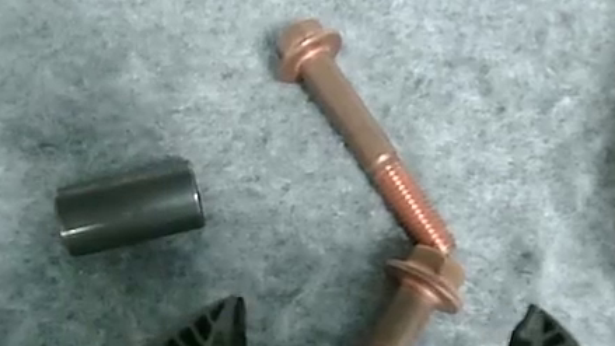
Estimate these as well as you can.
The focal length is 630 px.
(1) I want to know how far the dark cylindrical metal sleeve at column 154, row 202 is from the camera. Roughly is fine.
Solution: 0.15 m
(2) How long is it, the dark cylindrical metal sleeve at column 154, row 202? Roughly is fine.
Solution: 0.03 m
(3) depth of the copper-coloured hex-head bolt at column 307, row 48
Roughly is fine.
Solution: 0.17 m
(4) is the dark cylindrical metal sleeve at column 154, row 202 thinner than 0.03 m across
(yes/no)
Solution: Yes
